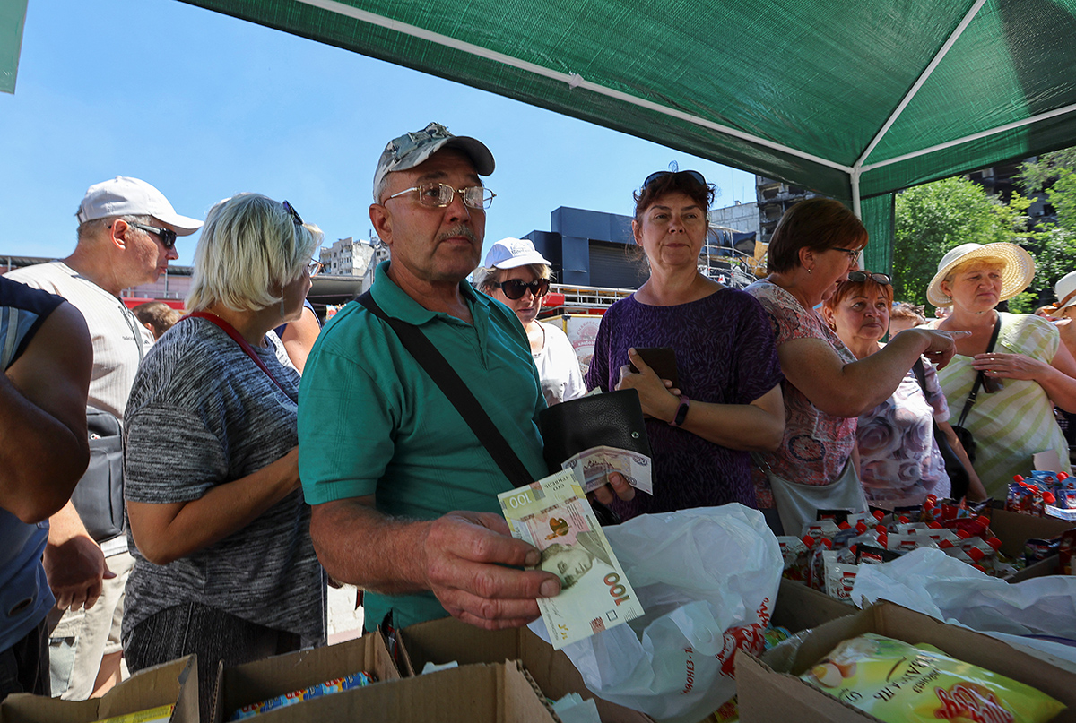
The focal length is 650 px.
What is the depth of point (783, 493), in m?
1.35
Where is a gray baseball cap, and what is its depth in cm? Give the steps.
Pixel: (427, 148)
Endpoints: (377, 160), (484, 144)
Apparent span = sqrt((484 - 377)**2 + (160 - 144)**2) = 108 px
Physical span ~ 16.1 cm
Depth = focal length * physical span / apparent span = 650 * 16.1 / 108 = 96.9 cm
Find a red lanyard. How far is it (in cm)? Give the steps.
Pixel: (238, 341)
Endpoints: (193, 311), (290, 395)
Apparent span = sqrt((290 - 193)**2 + (395 - 311)**2) = 128 px
Physical span ~ 21.0 cm
Depth = focal length * physical span / apparent span = 650 * 21.0 / 128 = 106.6 cm
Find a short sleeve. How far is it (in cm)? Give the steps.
Pixel: (341, 429)
Endpoints: (337, 353), (344, 498)
Apparent span = sqrt((344 - 337)**2 + (498 - 353)**2) = 145 px
Physical span ~ 17.8 cm
Depth = focal length * physical span / apparent span = 650 * 17.8 / 145 = 79.8 cm
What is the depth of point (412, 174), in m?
0.97
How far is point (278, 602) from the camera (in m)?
1.04
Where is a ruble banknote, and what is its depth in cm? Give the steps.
Pixel: (570, 558)
Endpoints: (538, 481), (603, 630)
Apparent span = sqrt((603 - 538)**2 + (630 - 481)**2) = 163 px
Physical span ~ 15.1 cm
Depth = focal length * physical span / apparent span = 650 * 15.1 / 163 = 60.2 cm
